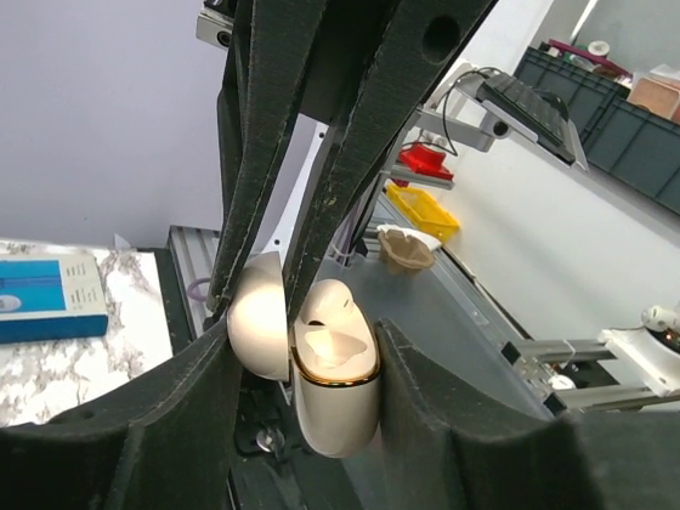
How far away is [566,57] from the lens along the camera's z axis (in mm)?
2448

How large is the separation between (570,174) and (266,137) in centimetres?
255.2

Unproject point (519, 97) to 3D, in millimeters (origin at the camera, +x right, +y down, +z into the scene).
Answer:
(235, -206, 634)

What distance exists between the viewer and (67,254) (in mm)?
569

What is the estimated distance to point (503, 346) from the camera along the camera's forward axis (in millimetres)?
815

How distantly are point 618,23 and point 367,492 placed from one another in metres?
2.659

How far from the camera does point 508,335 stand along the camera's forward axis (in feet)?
2.813

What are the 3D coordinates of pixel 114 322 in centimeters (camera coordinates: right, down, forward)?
(-26.6, 8.0, 55.0)

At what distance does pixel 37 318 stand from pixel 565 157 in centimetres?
62.1

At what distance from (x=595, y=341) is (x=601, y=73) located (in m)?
1.898

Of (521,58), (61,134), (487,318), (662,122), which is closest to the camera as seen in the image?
(61,134)

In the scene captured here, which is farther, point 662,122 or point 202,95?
point 662,122

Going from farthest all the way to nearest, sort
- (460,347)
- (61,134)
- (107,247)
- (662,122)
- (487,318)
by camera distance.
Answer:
(662,122) > (487,318) > (460,347) > (107,247) > (61,134)

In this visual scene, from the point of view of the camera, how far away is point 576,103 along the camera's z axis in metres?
2.286

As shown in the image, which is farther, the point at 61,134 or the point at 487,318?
the point at 487,318

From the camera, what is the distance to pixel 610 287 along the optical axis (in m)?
2.154

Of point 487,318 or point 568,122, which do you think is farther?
point 487,318

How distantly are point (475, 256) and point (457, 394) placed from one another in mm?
2853

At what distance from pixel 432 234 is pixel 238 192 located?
294.3cm

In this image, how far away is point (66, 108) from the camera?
58.5 centimetres

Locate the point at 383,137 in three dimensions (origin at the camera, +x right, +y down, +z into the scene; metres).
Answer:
(0.010, -0.027, 0.111)

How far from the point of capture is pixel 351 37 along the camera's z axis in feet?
0.443

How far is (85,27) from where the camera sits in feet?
1.789
